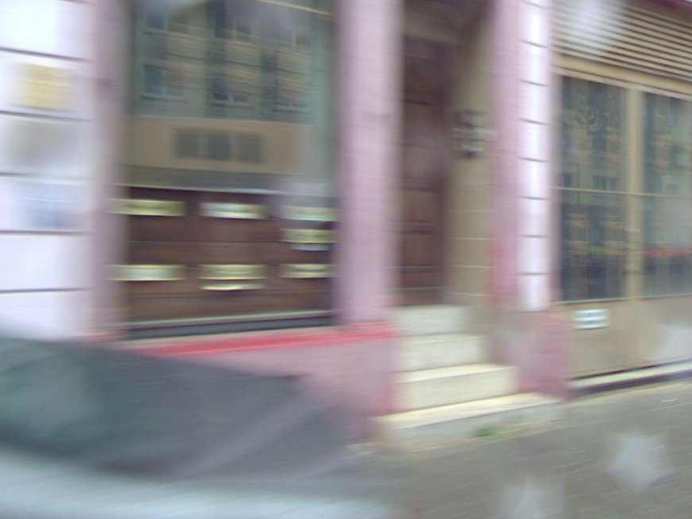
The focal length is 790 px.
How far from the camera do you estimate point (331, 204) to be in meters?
5.17

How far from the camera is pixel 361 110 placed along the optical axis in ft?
16.5

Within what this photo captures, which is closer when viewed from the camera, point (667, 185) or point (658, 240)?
point (658, 240)

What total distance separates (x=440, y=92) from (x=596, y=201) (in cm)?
314

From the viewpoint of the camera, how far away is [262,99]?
7.75 metres

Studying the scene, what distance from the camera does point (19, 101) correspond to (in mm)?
4096

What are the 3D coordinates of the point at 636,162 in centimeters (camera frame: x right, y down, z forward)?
(308, -99, 796)

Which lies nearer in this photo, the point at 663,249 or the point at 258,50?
the point at 258,50

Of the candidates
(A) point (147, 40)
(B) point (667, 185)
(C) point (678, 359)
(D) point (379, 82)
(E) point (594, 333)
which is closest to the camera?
(D) point (379, 82)

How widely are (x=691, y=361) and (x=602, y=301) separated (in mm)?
1287

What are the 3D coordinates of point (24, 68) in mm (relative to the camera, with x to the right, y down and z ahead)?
(-1510, -887, 4119)

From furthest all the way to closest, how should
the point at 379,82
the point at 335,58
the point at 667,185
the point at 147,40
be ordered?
the point at 147,40 → the point at 667,185 → the point at 379,82 → the point at 335,58

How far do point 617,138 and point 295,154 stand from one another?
3011 mm

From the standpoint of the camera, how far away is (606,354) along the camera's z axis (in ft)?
20.9

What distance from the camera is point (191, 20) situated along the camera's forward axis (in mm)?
4510

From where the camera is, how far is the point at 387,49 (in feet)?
19.6

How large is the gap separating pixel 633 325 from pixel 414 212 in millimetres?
2209

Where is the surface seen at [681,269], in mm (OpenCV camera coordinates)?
(3173, 92, 7067)

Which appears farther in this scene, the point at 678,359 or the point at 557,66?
the point at 678,359

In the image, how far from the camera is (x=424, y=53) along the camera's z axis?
20.2 feet

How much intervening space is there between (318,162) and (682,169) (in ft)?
13.4

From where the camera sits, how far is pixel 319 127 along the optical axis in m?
5.47

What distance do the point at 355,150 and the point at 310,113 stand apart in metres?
0.70
